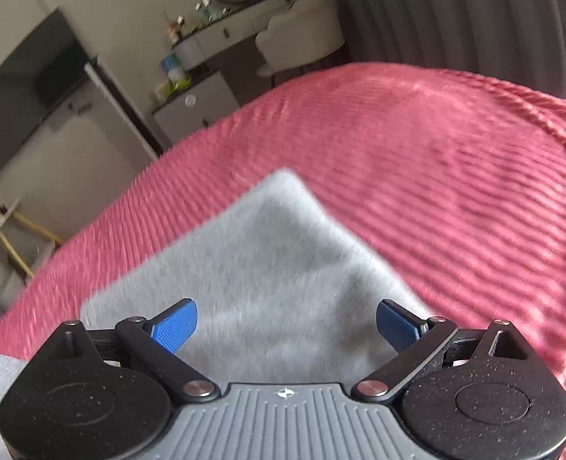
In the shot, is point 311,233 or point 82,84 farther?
point 82,84

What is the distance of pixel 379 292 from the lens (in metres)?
0.152

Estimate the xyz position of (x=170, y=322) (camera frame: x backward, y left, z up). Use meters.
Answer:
(-0.101, 0.042, -0.034)

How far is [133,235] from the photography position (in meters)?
0.410

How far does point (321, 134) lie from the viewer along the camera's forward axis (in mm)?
353

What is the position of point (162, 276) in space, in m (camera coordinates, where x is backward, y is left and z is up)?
(-0.239, 0.105, -0.040)

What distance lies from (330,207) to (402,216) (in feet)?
0.219

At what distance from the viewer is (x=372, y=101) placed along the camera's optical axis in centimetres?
36.7

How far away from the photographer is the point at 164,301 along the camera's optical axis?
0.760 feet

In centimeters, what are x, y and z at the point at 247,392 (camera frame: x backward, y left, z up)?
(-5.6, 0.8, -3.5)

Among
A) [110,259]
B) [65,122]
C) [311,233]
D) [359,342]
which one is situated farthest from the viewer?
[65,122]

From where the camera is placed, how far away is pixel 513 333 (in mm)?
70

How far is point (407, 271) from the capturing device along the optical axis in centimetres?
17.8

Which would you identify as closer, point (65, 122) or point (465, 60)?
point (465, 60)

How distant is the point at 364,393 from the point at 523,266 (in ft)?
0.497

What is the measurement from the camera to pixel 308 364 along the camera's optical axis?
0.147 metres

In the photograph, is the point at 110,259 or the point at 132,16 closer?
the point at 110,259

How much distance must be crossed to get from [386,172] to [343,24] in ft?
5.000

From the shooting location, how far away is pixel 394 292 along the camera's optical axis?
0.149 metres

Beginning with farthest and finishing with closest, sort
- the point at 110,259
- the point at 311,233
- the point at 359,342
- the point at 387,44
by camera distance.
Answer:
the point at 387,44, the point at 110,259, the point at 311,233, the point at 359,342

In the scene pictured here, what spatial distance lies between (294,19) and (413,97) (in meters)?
1.067

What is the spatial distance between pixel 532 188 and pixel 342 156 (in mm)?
193

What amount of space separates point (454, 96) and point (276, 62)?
1182mm
